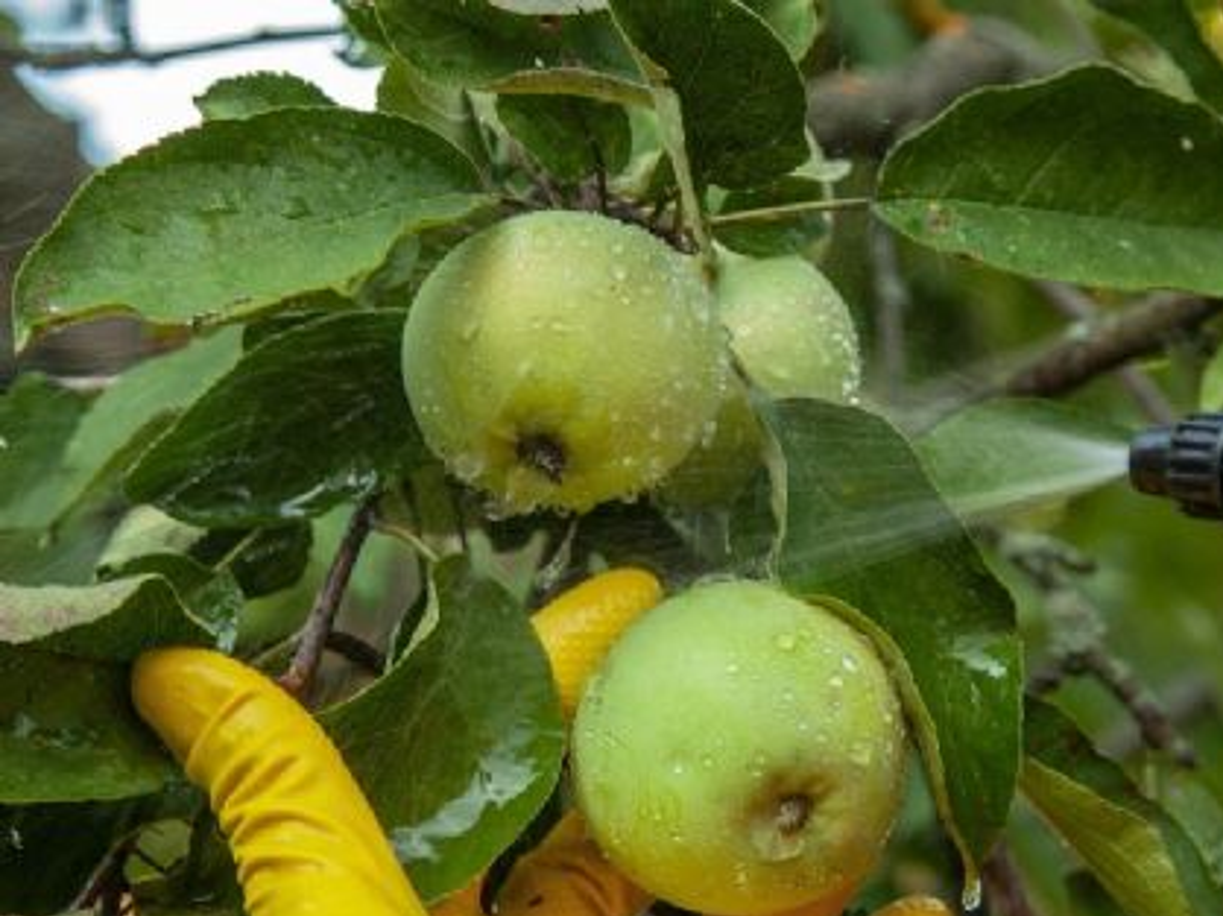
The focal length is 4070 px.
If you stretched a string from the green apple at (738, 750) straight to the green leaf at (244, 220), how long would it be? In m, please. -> 0.148 m.
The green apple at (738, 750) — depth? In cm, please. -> 76.7 cm.
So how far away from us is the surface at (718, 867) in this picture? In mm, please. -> 780 mm.
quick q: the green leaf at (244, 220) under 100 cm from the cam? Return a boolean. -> True
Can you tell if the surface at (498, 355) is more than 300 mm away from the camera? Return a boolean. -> True
